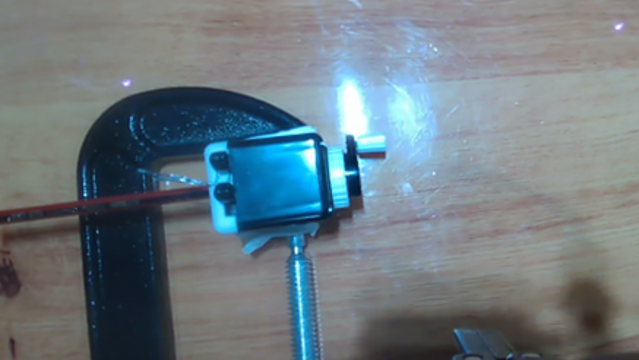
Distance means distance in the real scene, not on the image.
what is distance between the spot at x=468, y=182 and the spot at x=500, y=211 Answer: 2.6 centimeters
Estimate how far from the lens the spot at x=10, y=359 is. Answer: 41.5 centimeters
Work out how far the spot at x=437, y=275 is from the camera's viewpoint. Answer: 39.3 centimeters
In this picture, how far from the camera is the spot at x=236, y=60? Answer: 40.9 centimeters
Is the spot at x=468, y=182 more than 20 centimeters from where the picture was taken? Return a boolean. Answer: true
Please tell me the depth of the spot at x=500, y=211 as seen from the camera. Answer: 39.1 centimeters
